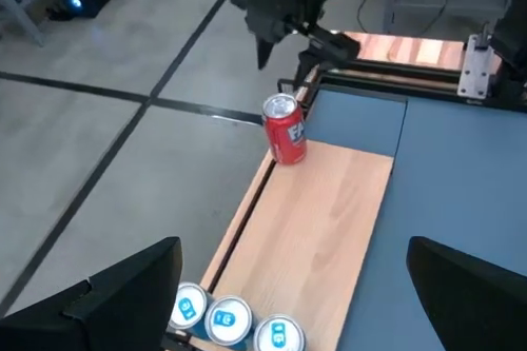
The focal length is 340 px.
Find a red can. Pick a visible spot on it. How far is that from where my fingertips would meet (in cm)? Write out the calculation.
Where the fingertips would meet: pixel (295, 252), depth ≈ 11.0 cm
Red can: pixel (282, 112), depth ≈ 53.3 cm
Ahead = object depth - fingertip depth = 53.3 - 11.0 = 42.3 cm
Right of the fingertips ≈ 2.0 cm
Down from the fingertips ≈ -14.4 cm
Total distance = sqrt(ahead^2 + right^2 + down^2) = sqrt(42.3^2 + 2.0^2 + (-14.4)^2) = 44.7 cm
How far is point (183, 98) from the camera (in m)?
2.107
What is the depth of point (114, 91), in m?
2.291
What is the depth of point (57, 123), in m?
2.247
